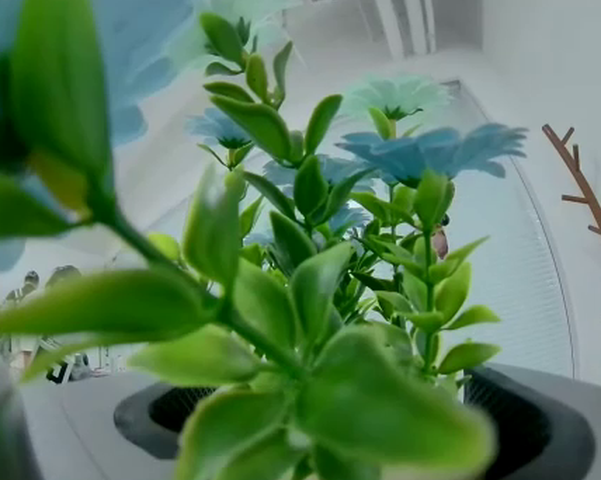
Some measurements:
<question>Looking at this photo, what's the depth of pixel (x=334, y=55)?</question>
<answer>approx. 1.316 m</answer>
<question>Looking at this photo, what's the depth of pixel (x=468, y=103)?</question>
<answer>approx. 0.708 m</answer>
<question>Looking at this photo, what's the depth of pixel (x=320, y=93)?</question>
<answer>approx. 1.233 m</answer>
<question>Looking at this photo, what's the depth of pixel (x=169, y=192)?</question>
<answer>approx. 1.921 m</answer>
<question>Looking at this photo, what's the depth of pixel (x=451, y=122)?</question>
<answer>approx. 0.736 m</answer>
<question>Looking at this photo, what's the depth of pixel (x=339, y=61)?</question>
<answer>approx. 1.265 m</answer>
